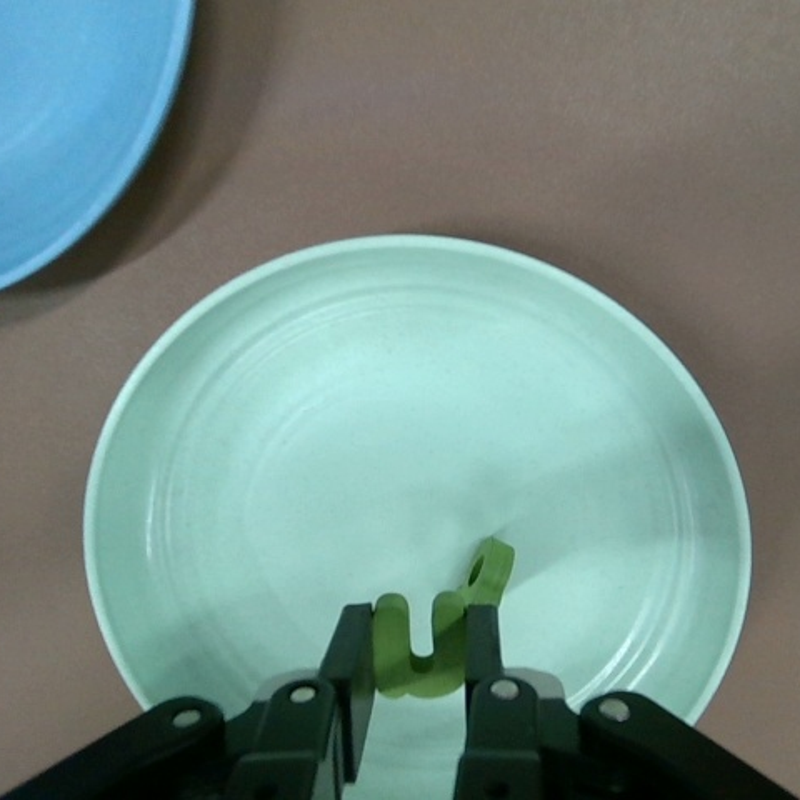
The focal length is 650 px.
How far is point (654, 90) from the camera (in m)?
0.184
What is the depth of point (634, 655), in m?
0.213
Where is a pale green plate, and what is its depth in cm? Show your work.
Position in the image: (379, 404)
Endpoints: (93, 470), (741, 482)
Apparent span = sqrt((741 - 93)^2 + (482 - 470)^2) = 648 px
Real span: about 18.5 cm
Depth = focal length * real span / apparent span = 650 * 18.5 / 648 = 18.6 cm
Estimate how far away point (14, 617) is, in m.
0.232
